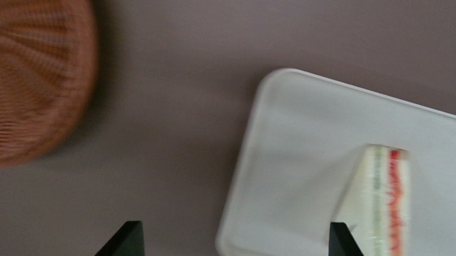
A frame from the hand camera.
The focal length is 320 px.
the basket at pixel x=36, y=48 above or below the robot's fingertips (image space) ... Above.
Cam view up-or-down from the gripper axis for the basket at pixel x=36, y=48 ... Up.
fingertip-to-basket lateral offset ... 225 mm left.
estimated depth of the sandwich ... 326 mm.
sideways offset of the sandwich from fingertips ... 139 mm right.
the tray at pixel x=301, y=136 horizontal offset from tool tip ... 58 mm right.
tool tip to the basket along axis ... 187 mm.
